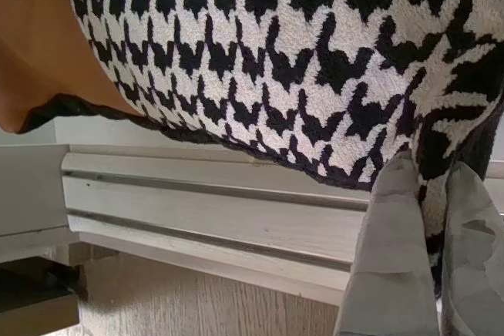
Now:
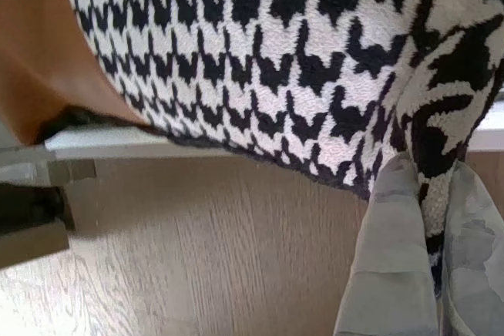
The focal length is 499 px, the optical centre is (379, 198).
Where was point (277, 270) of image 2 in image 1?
out of view
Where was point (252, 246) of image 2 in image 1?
out of view
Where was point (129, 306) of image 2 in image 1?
out of view
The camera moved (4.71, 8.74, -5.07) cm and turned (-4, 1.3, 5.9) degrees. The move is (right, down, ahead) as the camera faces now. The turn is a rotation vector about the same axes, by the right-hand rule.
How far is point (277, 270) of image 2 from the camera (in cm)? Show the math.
Same point in image 1: out of view, so can't triangulate
Depth by eye ≈ 50.5 cm
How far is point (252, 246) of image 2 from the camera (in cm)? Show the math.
Same point in image 1: out of view, so can't triangulate
Depth by eye ≈ 51.3 cm
